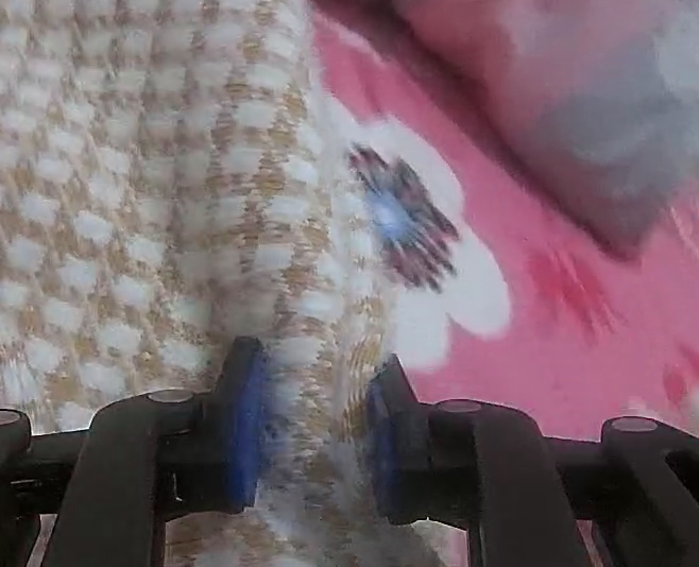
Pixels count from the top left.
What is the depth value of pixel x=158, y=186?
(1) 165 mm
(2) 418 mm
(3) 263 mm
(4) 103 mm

1

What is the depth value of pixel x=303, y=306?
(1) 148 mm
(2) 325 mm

1

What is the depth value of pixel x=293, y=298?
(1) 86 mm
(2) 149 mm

2

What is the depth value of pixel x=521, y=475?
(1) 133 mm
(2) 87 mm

2

